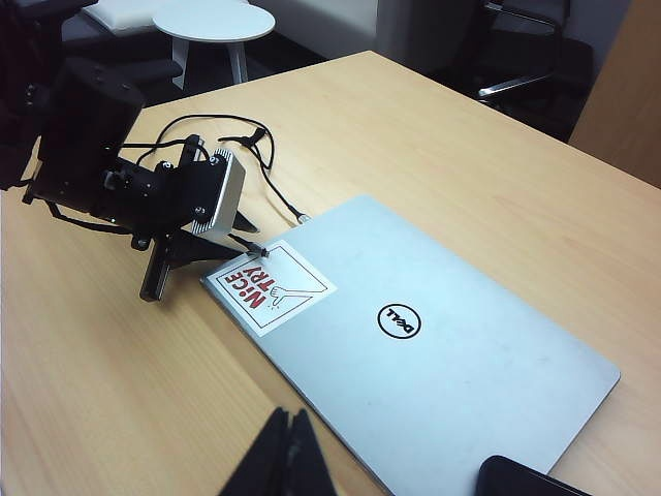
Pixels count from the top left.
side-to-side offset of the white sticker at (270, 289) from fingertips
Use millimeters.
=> My estimate is 60 millimeters to the left.
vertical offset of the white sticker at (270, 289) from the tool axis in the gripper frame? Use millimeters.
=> In the gripper's frame, the vertical correction needed to align with the white sticker at (270, 289) is 187 millimeters down.
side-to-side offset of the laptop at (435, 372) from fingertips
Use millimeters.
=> My estimate is 87 millimeters to the right.
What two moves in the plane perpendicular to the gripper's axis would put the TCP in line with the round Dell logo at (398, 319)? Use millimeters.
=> Shift 60 millimeters to the right and 202 millimeters down.
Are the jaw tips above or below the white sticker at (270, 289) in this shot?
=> In the shot, the jaw tips are below the white sticker at (270, 289).
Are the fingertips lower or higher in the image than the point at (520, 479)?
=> In the image, the fingertips appear higher than the point at (520, 479).
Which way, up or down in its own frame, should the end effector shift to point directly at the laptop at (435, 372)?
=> For pointing at the laptop at (435, 372), the required vertical shift in the end effector's frame is down.
